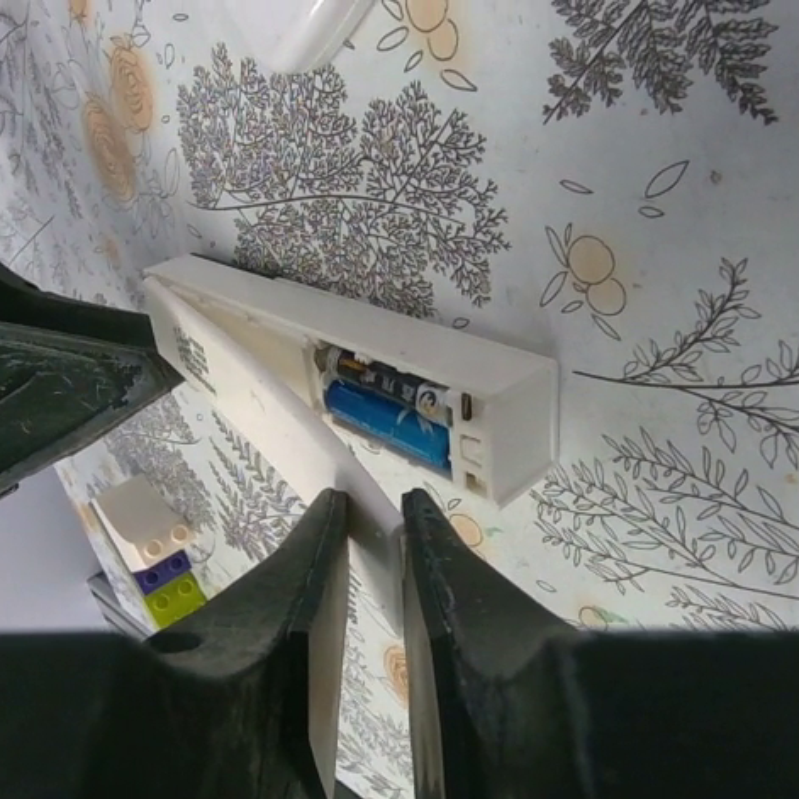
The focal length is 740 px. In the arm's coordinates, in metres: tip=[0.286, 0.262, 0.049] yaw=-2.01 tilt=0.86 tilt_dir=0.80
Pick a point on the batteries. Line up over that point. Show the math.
Batteries: pixel (384, 409)
Where the gripper would land: (448, 460)
Offset right in the image ≈ -0.021 m
Offset up in the image ≈ 0.003 m
Image right, in the arm's axes = (cos(yaw), sin(yaw)) = (cos(-2.01), sin(-2.01)) = (-0.425, -0.905)
Image up, in the arm's axes = (-sin(yaw), cos(yaw)) = (0.905, -0.425)
Move = offset right * image right + offset up * image up = -0.021 * (-0.425, -0.905) + 0.003 * (0.905, -0.425) = (0.012, 0.018) m
Goal = tip + move = (0.286, 0.262) + (0.012, 0.018) = (0.298, 0.280) m
Distance to move = sqrt(0.012^2 + 0.018^2) = 0.022 m
Already lined up (within 0.02 m)? 0.022 >= 0.02, so no
